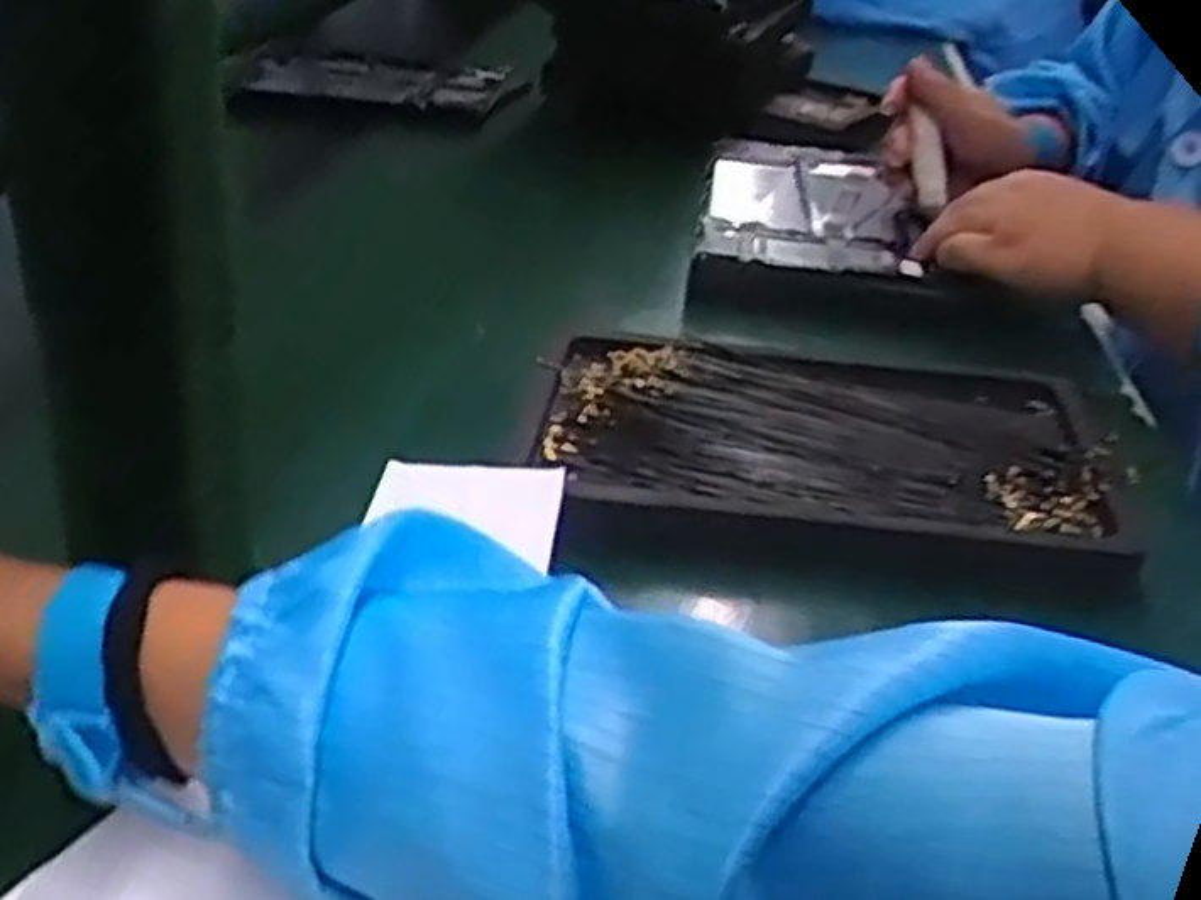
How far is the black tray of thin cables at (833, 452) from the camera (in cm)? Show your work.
Endpoints: (535, 433), (1113, 479)
Actual size ≈ 25.3 cm
Apparent size = √((1113 − 535)² + (479 − 433)²) = 580 px
Focal length ≈ 1240 px
Distance from the camera = focal length × actual size / apparent size = 1240 × 25.3 / 580 = 54.1 cm
